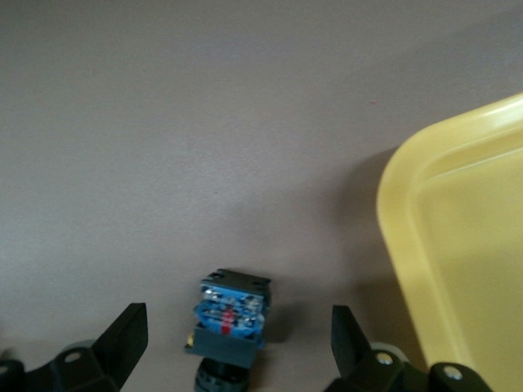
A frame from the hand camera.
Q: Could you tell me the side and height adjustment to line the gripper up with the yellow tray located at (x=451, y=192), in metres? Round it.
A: Right: 0.11 metres; up: 0.06 metres.
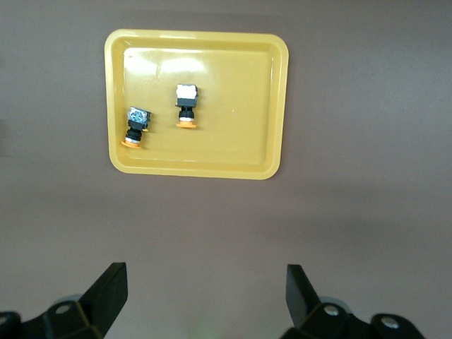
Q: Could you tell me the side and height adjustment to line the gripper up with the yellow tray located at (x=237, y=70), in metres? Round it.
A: Right: 0.03 metres; up: 0.21 metres.
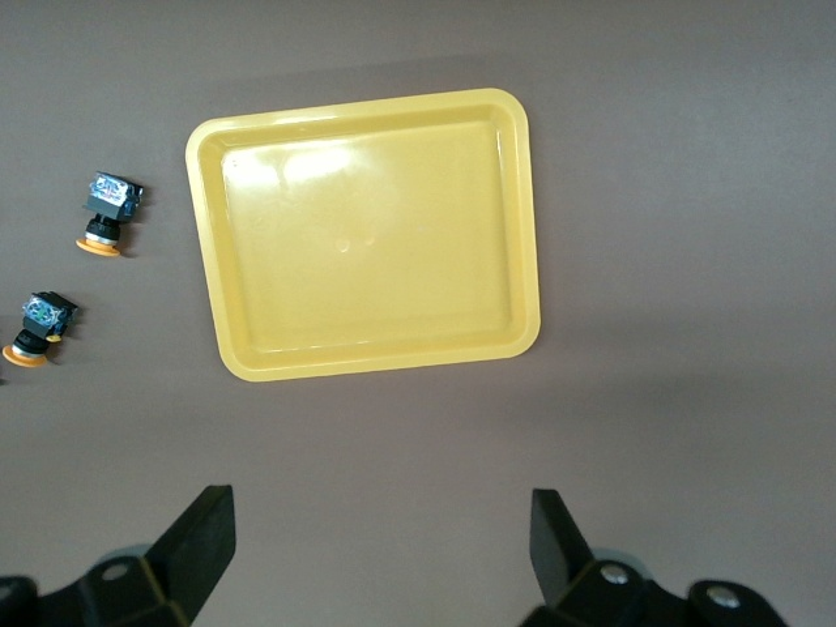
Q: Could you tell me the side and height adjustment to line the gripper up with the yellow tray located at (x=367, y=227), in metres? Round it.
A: Left: 0.04 metres; up: 0.11 metres.
